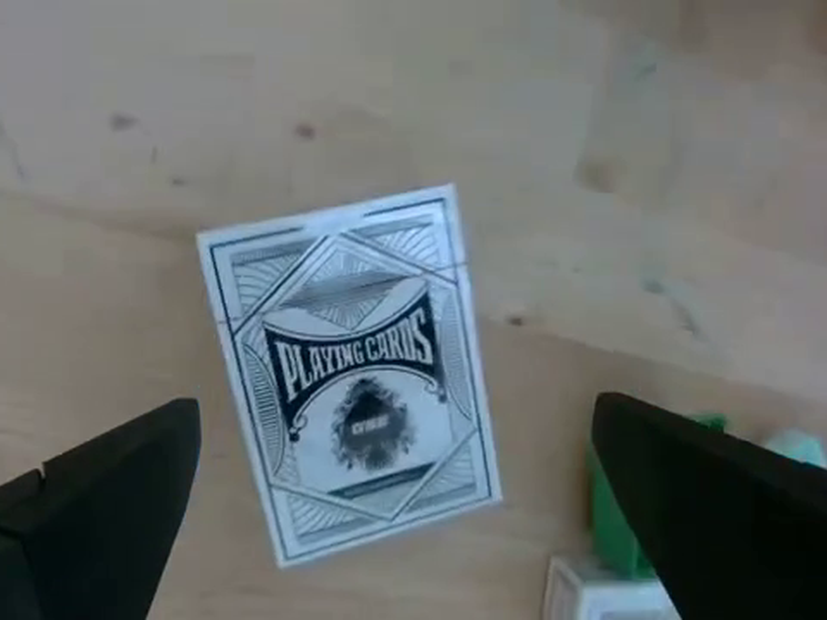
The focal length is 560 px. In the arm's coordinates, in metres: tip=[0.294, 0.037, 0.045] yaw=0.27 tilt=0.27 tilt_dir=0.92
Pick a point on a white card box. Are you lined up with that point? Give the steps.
White card box: pixel (362, 371)
Spot straight below the gripper: (351, 365)
Offset right in the image ≈ 0.004 m
Offset up in the image ≈ -0.002 m
Image right, in the arm's axes = (cos(yaw), sin(yaw)) = (cos(0.27), sin(0.27)) = (0.964, 0.267)
Image up, in the arm's axes = (-sin(yaw), cos(yaw)) = (-0.267, 0.964)
Move = offset right × image right + offset up × image up = 0.004 × (0.964, 0.267) + (-0.002) × (-0.267, 0.964) = (0.004, -0.001) m
New position = tip + move = (0.294, 0.037) + (0.004, -0.001) = (0.298, 0.036) m
Distance to move = √(0.004² + (-0.001)²) = 0.004 m
Lined up (within 0.02 m)? 0.004 < 0.02, so yes
